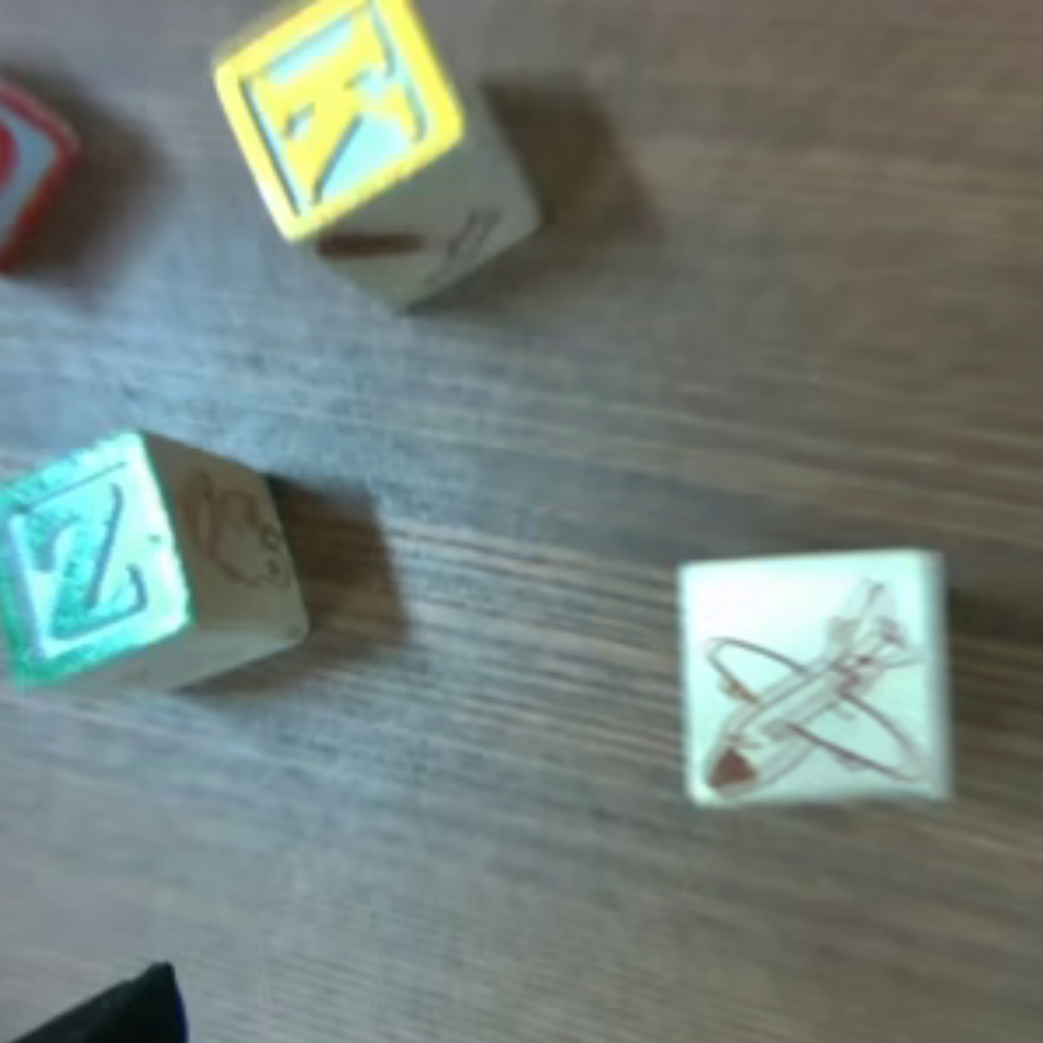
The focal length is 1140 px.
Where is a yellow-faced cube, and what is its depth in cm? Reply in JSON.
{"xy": [383, 169], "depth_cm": 15.0}
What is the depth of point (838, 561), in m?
0.135
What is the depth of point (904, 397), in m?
0.165
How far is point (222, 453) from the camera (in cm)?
18.7
